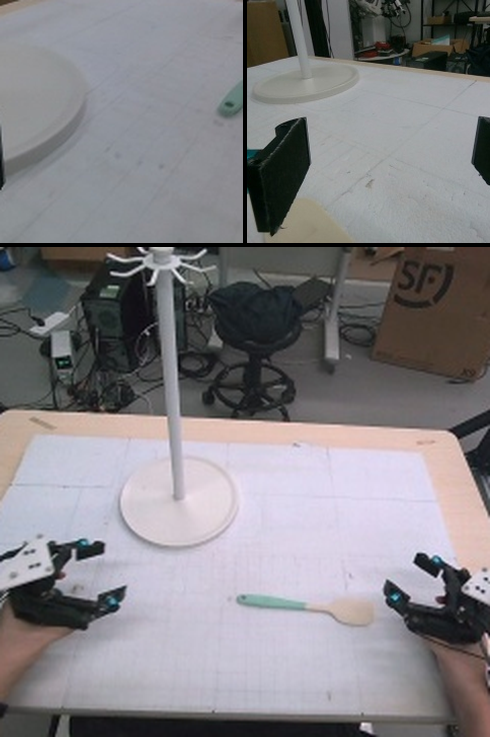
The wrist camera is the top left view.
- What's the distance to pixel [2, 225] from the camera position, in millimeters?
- I'd say 174 millimeters.
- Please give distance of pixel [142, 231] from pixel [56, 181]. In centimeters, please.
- About 6.2 centimeters.
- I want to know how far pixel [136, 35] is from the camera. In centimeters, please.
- Depth: 45.5 centimeters.
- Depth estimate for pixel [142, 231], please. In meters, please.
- Roughly 0.179 meters from the viewpoint.
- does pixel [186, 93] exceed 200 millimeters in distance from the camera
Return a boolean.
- True
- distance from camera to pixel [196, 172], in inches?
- Depth: 8.7 inches.
